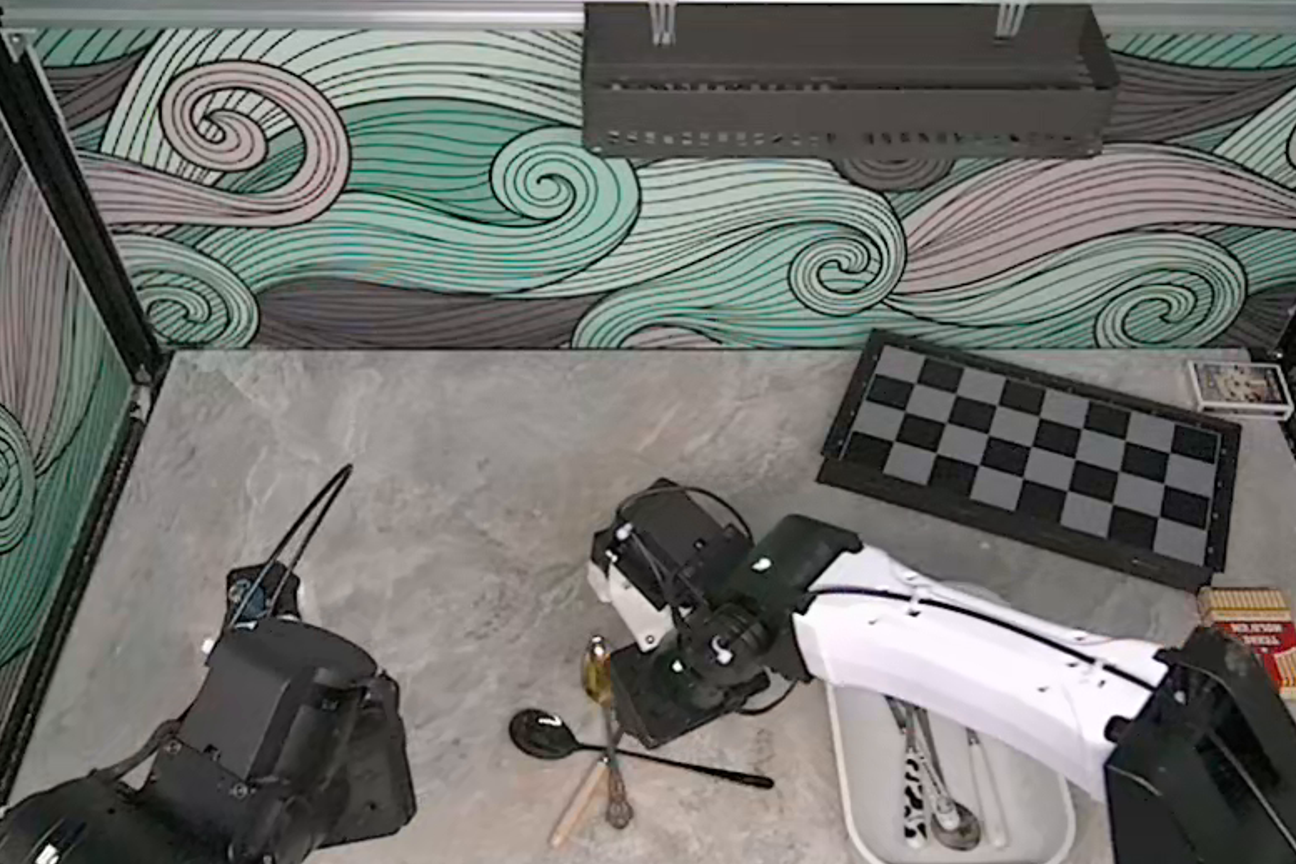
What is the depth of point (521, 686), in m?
1.001
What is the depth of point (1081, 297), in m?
1.239
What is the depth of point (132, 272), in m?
1.197
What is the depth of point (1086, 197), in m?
1.138
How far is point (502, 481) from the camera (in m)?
1.142
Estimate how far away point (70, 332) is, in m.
1.157
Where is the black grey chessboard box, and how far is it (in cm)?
(963, 436), 112.4 cm
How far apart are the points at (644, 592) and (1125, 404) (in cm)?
62.8
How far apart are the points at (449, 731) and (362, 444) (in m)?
0.326
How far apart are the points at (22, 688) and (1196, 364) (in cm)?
114.2
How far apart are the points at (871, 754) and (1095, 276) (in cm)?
56.4
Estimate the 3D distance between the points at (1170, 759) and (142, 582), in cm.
88.1
